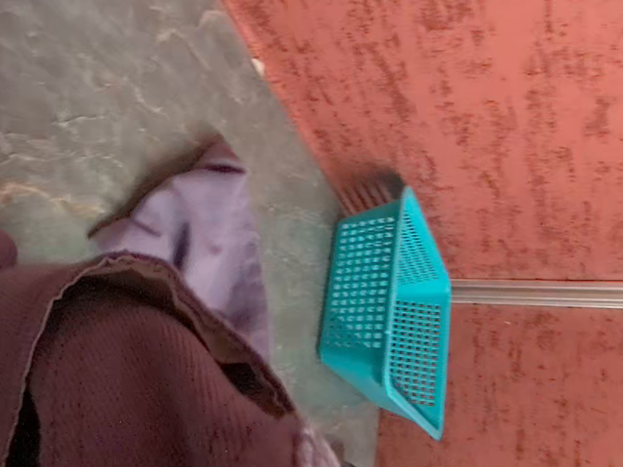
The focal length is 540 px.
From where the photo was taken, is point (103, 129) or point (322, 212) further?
point (322, 212)

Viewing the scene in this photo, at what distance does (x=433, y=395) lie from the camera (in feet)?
3.033

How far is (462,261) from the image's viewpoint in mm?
995

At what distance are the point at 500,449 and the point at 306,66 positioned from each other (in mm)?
688

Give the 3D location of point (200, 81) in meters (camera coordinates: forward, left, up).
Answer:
(0.478, 0.104, 0.129)

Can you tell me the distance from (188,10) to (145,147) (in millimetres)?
134

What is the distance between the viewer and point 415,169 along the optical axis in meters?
0.755

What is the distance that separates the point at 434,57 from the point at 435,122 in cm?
10.4

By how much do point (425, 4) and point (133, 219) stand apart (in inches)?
13.04

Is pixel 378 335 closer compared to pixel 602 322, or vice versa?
pixel 378 335

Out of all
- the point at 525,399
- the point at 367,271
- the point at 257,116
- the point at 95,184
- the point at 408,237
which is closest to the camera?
the point at 95,184

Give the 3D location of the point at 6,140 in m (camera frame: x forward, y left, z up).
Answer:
(0.294, 0.179, 0.052)

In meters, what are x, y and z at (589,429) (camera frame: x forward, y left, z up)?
(0.911, -0.429, -0.290)

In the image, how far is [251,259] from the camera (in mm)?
504

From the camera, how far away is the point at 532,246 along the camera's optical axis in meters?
0.895

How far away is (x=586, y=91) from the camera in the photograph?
586 mm

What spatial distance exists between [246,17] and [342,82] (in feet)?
0.428

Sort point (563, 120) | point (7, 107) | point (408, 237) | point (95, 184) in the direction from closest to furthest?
point (7, 107), point (95, 184), point (563, 120), point (408, 237)

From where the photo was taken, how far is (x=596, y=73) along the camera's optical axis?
0.561 metres

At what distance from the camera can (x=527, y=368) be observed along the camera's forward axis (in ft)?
3.234

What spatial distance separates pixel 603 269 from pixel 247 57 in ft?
2.244

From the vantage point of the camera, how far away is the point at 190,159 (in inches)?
18.23

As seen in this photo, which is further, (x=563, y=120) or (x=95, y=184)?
(x=563, y=120)
